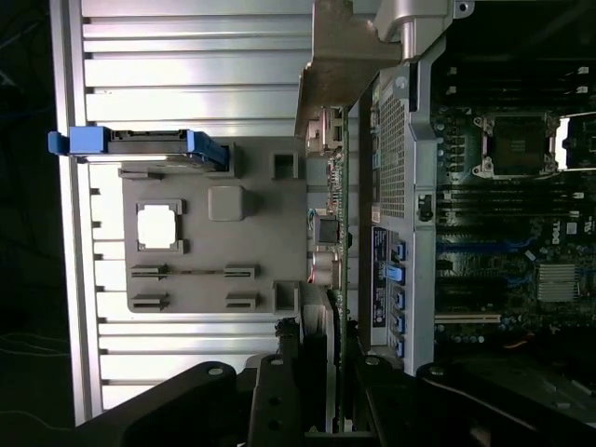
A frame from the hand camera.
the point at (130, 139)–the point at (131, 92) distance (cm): 18.9
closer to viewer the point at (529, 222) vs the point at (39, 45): point at (529, 222)
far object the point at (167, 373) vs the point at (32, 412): point at (32, 412)
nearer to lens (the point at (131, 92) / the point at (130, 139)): point at (130, 139)
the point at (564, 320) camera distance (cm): 42.8
